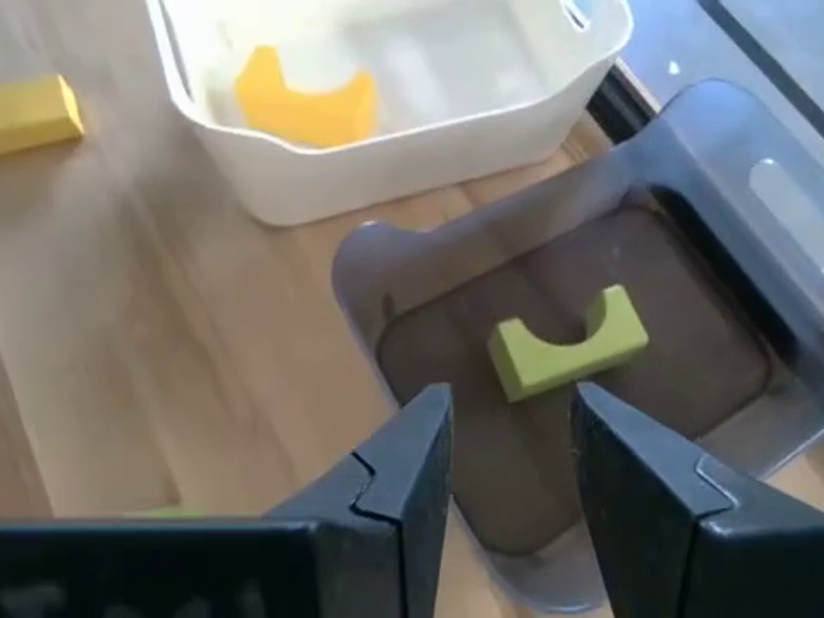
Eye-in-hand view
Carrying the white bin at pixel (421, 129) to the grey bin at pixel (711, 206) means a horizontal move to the right in the frame.
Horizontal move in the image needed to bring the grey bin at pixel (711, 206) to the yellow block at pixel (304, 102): left.
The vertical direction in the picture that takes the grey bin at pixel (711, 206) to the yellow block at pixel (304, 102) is up.
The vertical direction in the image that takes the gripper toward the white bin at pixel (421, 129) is up.
